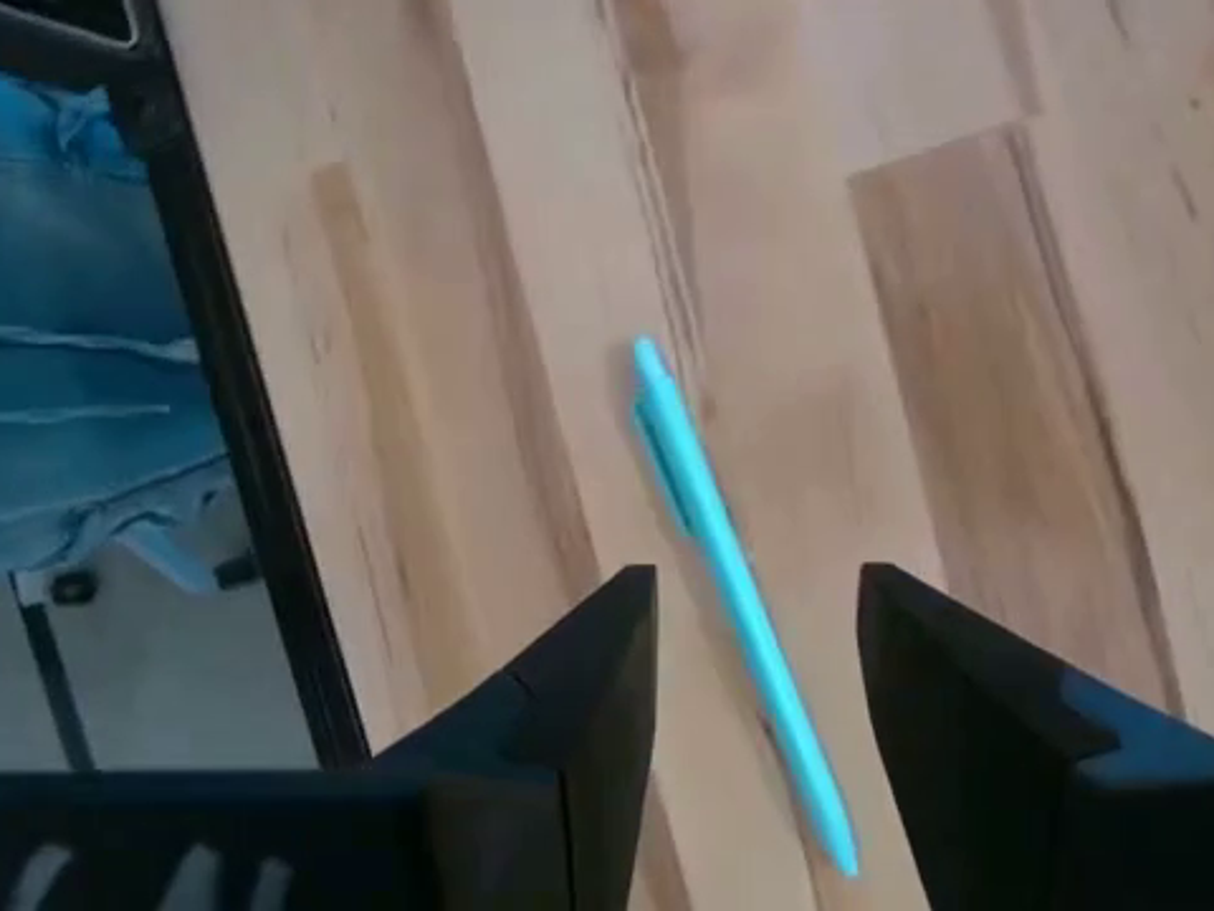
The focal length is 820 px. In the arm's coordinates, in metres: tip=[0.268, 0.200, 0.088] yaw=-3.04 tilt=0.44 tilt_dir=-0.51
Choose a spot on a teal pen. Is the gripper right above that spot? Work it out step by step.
Teal pen: at (666, 428)
Where the gripper would land: (878, 492)
Error right in the picture ≈ -0.052 m
Error up in the picture ≈ 0.014 m
Picture right, in the arm's axes = (cos(yaw), sin(yaw)) = (cos(-3.04), sin(-3.04)) = (-0.995, -0.101)
Picture up, in the arm's axes = (-sin(yaw), cos(yaw)) = (0.101, -0.995)
Move = error right × picture right + error up × picture up = -0.052 × (-0.995, -0.101) + 0.014 × (0.101, -0.995) = (0.053, -0.009) m
New position = tip + move = (0.268, 0.200) + (0.053, -0.009) = (0.321, 0.191) m
Distance to move = √(0.053² + (-0.009)²) = 0.054 m
Lined up (within 0.02 m)? 0.054 ≥ 0.02, so no
